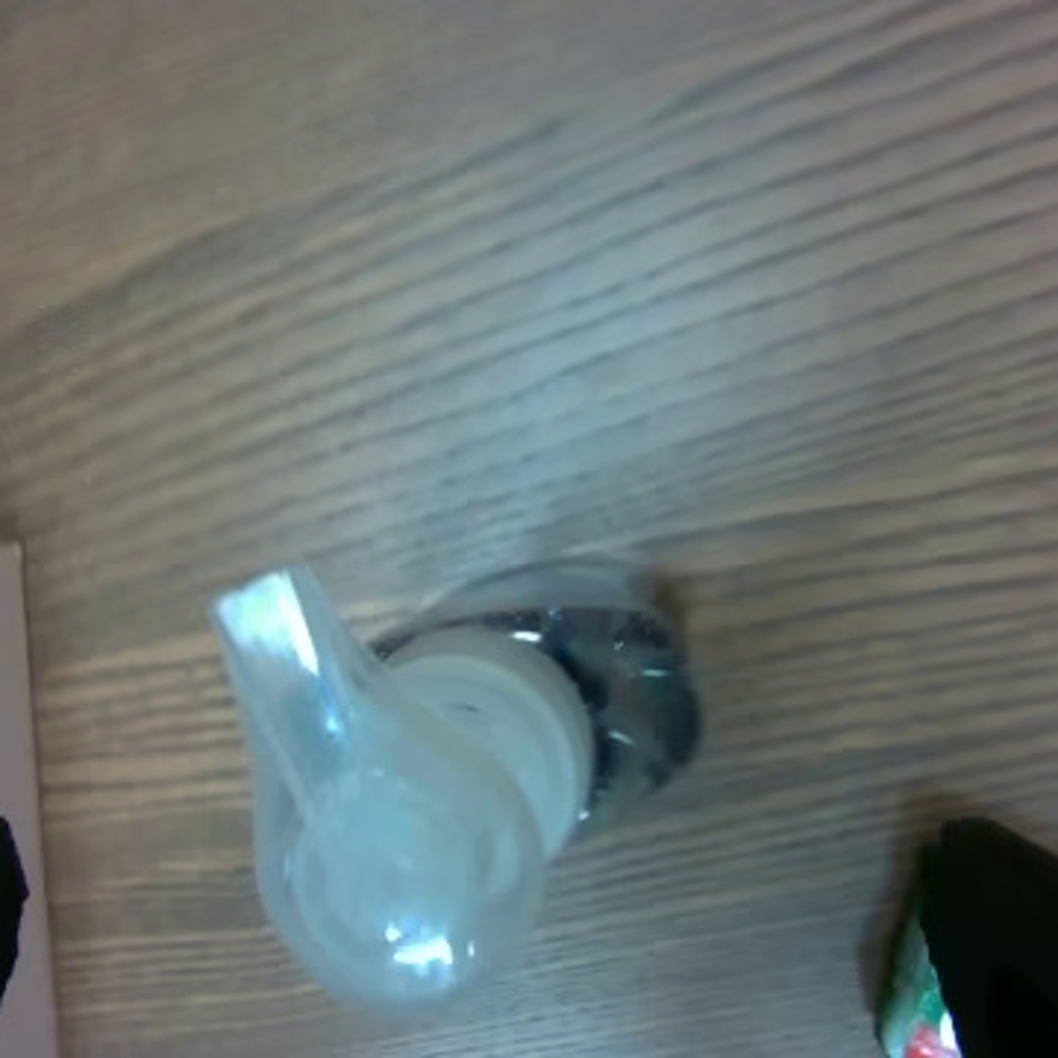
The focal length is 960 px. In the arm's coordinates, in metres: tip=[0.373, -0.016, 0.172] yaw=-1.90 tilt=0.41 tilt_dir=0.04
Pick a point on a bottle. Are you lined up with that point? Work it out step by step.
Bottle: pixel (456, 745)
Going straight down, the gripper lands at: (486, 803)
Gap right in the image ~ -0.004 m
Gap up in the image ~ 0.006 m
Image right, in the arm's axes = (cos(yaw), sin(yaw)) = (cos(-1.90), sin(-1.90)) = (-0.323, -0.946)
Image up, in the arm's axes = (-sin(yaw), cos(yaw)) = (0.946, -0.323)
Move = gap right * image right + gap up * image up = -0.004 * (-0.323, -0.946) + 0.006 * (0.946, -0.323) = (0.007, 0.002) m
Goal = tip + move = (0.373, -0.016) + (0.007, 0.002) = (0.380, -0.014) m
Distance to move = sqrt(0.007**2 + 0.002**2) = 0.007 m
Lined up (within 0.02 m)? 0.007 < 0.02, so yes
